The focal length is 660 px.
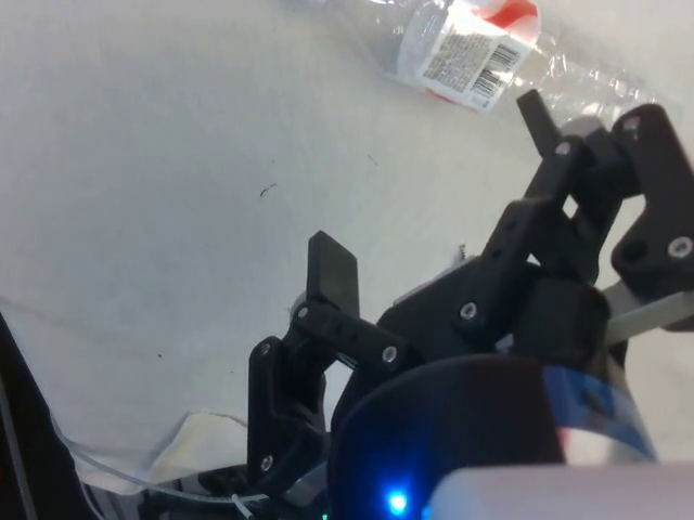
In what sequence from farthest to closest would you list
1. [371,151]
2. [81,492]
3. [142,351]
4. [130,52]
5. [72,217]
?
1. [81,492]
2. [142,351]
3. [72,217]
4. [371,151]
5. [130,52]

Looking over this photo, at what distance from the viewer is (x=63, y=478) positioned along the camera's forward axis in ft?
2.49

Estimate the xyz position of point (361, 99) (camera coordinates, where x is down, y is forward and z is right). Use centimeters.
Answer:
(-10.9, 41.8, 0.8)

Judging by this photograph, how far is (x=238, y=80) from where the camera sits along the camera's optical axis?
40.9cm

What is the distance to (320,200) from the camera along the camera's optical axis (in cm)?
47.4

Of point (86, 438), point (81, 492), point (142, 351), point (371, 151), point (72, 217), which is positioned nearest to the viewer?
point (371, 151)

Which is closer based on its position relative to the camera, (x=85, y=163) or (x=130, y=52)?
(x=130, y=52)

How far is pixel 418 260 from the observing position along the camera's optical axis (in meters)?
0.51

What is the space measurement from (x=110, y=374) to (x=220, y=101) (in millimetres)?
311

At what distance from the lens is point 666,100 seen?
42.0 centimetres

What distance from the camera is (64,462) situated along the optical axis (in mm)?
734

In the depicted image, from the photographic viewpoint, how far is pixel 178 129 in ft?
1.42

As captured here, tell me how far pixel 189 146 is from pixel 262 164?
0.05 m

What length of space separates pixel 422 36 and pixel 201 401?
426mm

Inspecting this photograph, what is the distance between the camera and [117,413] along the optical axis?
0.65m

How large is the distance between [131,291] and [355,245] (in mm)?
187

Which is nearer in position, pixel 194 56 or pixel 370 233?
pixel 194 56

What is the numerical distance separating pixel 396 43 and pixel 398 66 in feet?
0.10

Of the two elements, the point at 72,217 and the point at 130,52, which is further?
the point at 72,217

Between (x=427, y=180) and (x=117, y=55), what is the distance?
0.21 metres

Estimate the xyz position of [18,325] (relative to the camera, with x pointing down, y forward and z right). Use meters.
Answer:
(0.046, 0.563, -0.279)

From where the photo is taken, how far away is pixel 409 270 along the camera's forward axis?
0.52m

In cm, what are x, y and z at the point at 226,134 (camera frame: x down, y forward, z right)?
(-9.0, 43.5, -8.1)
